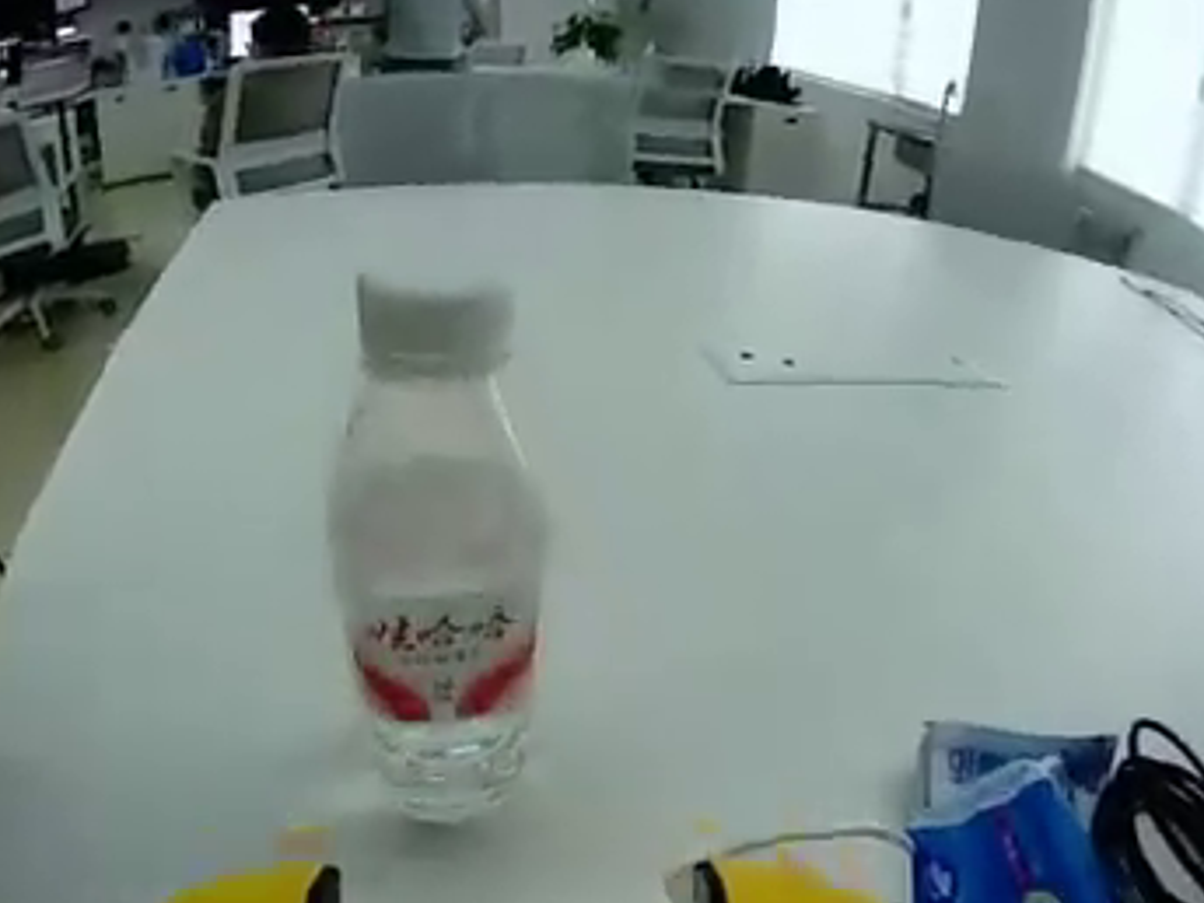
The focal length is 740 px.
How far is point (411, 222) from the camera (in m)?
0.773
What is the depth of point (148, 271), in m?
2.705
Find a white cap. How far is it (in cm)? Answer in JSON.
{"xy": [432, 323], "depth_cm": 13.4}
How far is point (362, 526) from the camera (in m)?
0.154
